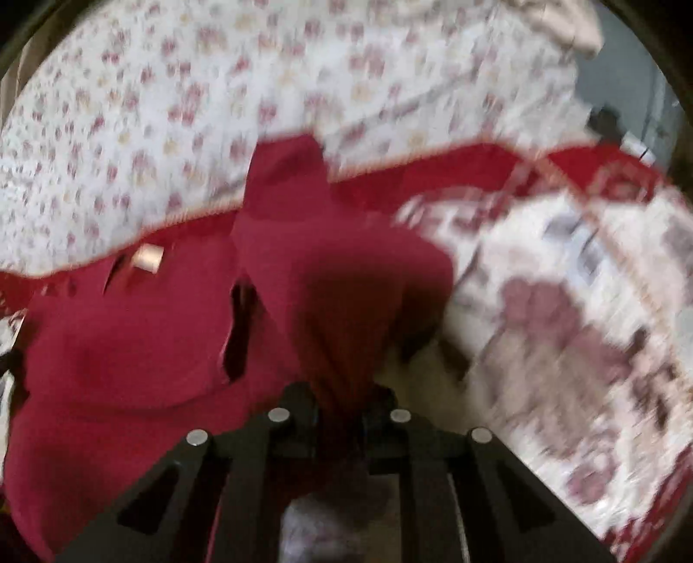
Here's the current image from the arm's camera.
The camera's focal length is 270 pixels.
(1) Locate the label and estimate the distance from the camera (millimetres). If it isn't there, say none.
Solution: (147, 259), 227 millimetres
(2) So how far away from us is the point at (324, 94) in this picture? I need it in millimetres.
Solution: 261 millimetres
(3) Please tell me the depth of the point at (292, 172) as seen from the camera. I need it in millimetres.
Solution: 282 millimetres
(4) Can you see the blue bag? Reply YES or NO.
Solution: NO
